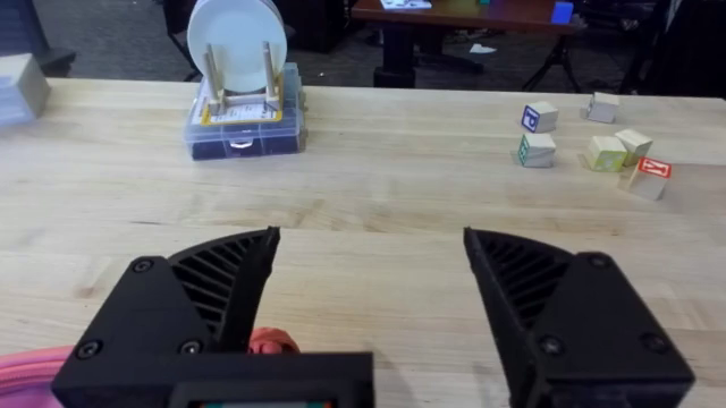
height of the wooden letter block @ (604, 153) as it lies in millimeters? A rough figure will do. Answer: 31
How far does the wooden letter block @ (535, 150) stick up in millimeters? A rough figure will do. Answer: 31
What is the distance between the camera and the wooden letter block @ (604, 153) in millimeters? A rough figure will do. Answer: 462
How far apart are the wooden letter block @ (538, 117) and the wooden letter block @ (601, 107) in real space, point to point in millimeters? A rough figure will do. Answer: 103
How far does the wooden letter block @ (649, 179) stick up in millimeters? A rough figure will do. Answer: 31
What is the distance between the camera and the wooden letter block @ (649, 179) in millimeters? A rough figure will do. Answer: 431
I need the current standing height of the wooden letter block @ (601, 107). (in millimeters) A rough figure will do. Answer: 27
